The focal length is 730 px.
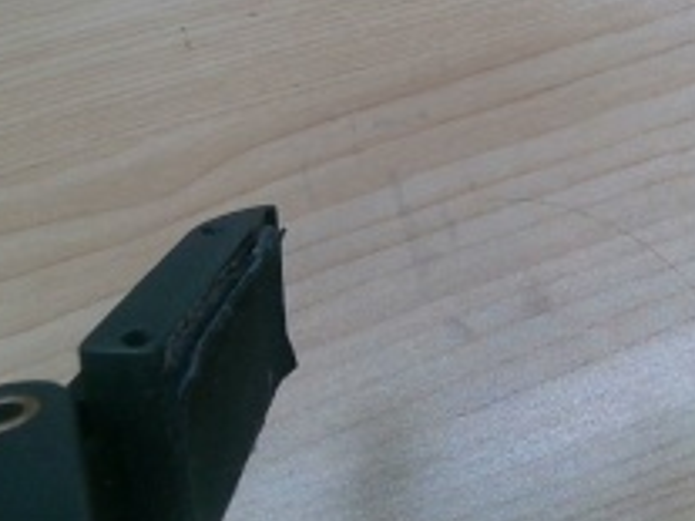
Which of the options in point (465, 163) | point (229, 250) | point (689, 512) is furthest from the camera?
point (465, 163)

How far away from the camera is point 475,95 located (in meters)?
0.171

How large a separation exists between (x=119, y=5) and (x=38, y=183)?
2.26 inches

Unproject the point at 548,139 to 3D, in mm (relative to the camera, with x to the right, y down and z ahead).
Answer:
(46, -28, 161)

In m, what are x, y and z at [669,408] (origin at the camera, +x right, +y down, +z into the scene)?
(0.060, 0.028, 0.132)

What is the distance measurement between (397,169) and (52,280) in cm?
8.1

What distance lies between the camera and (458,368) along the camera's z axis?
144 mm

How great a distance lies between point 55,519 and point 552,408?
0.099 m

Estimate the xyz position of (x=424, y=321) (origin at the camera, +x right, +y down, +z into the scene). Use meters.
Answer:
(0.016, 0.012, 0.149)

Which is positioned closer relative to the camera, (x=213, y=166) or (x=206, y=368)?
(x=206, y=368)

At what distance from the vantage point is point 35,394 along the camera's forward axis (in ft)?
0.242

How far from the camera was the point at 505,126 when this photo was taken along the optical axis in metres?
0.165

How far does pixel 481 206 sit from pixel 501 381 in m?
0.039

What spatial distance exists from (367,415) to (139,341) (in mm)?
76

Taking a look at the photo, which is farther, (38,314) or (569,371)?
(38,314)

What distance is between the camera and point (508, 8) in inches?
7.09

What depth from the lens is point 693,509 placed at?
4.87 inches

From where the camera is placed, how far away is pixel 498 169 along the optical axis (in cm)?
16.1

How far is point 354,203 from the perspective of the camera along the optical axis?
0.540 feet

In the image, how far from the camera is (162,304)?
79 millimetres

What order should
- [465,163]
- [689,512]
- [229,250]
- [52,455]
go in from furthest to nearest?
1. [465,163]
2. [689,512]
3. [229,250]
4. [52,455]

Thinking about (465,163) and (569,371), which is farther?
(465,163)

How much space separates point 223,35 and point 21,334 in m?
0.088
